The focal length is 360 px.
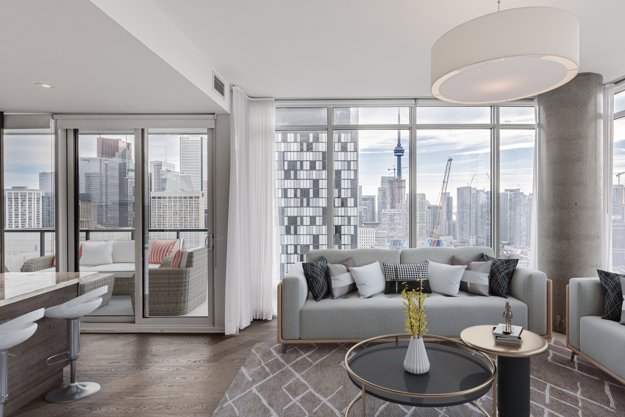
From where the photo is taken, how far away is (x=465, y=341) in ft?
7.96

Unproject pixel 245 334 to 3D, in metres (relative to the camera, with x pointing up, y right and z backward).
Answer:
(-1.38, -0.72, -4.10)

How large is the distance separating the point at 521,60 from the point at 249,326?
3.83 m

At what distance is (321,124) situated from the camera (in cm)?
464

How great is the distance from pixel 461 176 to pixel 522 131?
97cm

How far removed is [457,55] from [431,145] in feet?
9.56

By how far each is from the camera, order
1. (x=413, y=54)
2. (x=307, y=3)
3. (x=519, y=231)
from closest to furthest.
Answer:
(x=307, y=3) → (x=413, y=54) → (x=519, y=231)

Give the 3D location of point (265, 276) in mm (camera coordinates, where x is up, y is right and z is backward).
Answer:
(-826, -557, -4495)

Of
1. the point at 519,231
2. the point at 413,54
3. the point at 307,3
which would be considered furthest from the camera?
the point at 519,231

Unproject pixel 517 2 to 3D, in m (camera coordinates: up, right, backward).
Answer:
(1.37, 1.36, -2.23)

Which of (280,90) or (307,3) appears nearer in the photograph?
(307,3)

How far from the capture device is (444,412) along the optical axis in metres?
2.44

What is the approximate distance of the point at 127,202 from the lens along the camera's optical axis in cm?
430

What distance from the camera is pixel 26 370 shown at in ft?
9.33

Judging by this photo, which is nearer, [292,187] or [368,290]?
[368,290]

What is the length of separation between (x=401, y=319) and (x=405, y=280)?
56 centimetres

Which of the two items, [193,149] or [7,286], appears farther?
[193,149]

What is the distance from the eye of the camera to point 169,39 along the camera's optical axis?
2648mm

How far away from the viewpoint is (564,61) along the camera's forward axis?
5.54 ft

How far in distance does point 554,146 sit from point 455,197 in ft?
4.16

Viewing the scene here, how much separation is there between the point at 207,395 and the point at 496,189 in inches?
155

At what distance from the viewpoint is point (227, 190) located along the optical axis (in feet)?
13.9

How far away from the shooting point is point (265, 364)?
3.30 m
